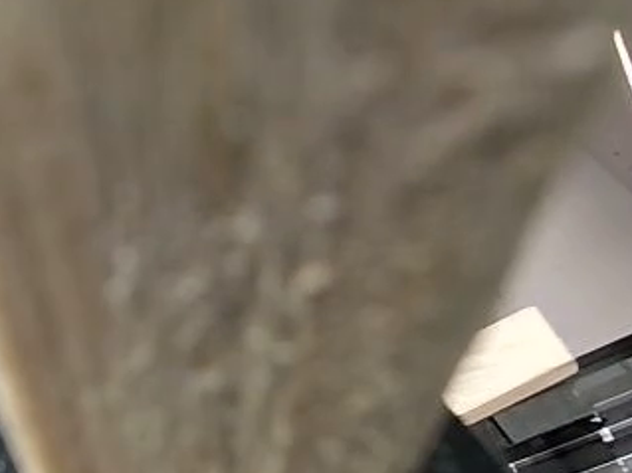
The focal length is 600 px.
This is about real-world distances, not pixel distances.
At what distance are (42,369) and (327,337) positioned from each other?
2.3cm

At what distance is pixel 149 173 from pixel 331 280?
0.053 feet

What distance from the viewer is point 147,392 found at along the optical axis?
0.047 metres

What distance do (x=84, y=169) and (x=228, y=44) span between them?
0.013 metres

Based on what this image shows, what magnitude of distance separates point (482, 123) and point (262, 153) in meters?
0.016

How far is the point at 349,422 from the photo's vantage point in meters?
0.053

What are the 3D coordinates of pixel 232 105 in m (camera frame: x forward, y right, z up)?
(0.043, -0.006, 0.009)

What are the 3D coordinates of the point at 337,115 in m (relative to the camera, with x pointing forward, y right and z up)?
(0.045, 0.001, 0.009)

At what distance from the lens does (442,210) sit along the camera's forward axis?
4.8 centimetres

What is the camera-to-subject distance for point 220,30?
0.137 ft

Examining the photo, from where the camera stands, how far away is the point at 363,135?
1.79 inches

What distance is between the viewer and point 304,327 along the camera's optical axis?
0.048 metres

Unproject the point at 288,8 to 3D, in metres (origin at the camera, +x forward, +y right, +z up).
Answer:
(0.043, -0.002, 0.016)

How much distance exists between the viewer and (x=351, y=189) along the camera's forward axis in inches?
1.81

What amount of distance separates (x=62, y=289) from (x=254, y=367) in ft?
0.054

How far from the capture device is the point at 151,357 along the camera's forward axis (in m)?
0.046

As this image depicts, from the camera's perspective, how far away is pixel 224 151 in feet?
0.142
